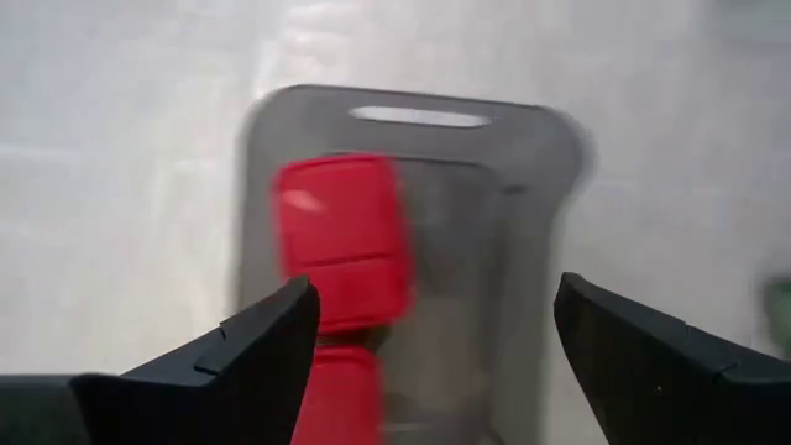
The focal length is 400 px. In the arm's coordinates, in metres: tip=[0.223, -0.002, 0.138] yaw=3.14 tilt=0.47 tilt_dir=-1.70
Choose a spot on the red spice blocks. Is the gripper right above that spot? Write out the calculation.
Red spice blocks: pixel (340, 241)
Going straight down, the gripper lands at: (416, 289)
Offset right in the image ≈ -0.030 m
Offset up in the image ≈ 0.018 m
Image right, in the arm's axes = (cos(yaw), sin(yaw)) = (cos(3.14), sin(3.14)) = (-1.000, 0.002)
Image up, in the arm's axes = (-sin(yaw), cos(yaw)) = (-0.002, -1.000)
Move = offset right * image right + offset up * image up = -0.030 * (-1.000, 0.002) + 0.018 * (-0.002, -1.000) = (0.030, -0.018) m
New position = tip + move = (0.223, -0.002) + (0.030, -0.018) = (0.253, -0.020) m
Distance to move = sqrt(0.030^2 + (-0.018)^2) = 0.035 m
Lined up (within 0.02 m)? 0.035 >= 0.02, so no
